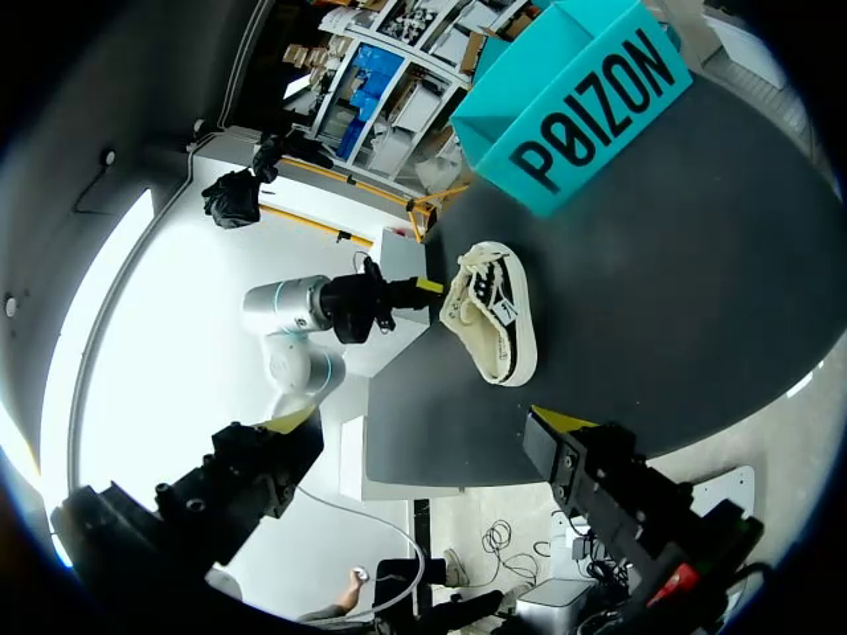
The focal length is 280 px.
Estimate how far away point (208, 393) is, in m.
1.241
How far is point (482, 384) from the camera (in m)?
0.452
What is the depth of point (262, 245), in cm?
184.9
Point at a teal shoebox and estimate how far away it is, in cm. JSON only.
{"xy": [565, 122], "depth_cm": 26.4}
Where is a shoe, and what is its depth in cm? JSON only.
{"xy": [486, 304], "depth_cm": 37.1}
